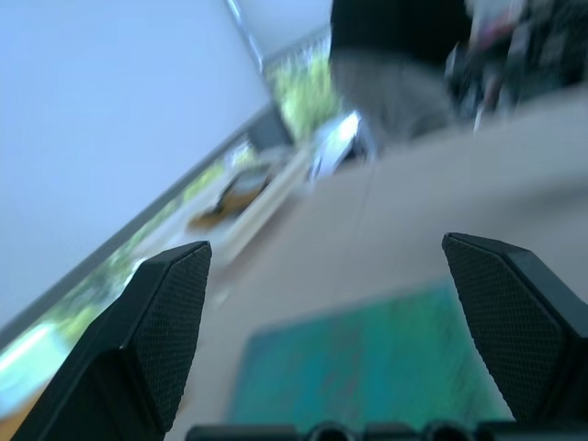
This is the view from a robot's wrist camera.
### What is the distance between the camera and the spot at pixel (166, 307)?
7.4 cm

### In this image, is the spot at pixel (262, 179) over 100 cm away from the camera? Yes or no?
no

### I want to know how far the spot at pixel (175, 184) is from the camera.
99.2 cm

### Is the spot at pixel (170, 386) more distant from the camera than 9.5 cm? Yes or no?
no

